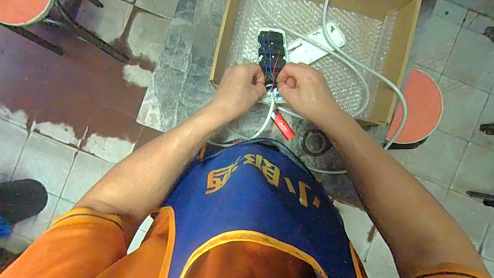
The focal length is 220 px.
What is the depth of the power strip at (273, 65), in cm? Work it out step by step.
Opposite edges: (272, 28), (275, 103)
True span ≈ 16.0 cm
Span in pixels = √((275 - 272)² + (103 - 28)²) = 75 px
Depth = focal length × true span / span in pixels = 220 × 16.0 / 75 = 46.9 cm
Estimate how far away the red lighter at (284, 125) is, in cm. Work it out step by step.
Opposite edges: (272, 111), (292, 138)
True span ≈ 8.3 cm
Span in pixels = √((292 - 272)² + (138 - 111)²) = 34 px
Depth = focal length × true span / span in pixels = 220 × 8.3 / 34 = 53.7 cm
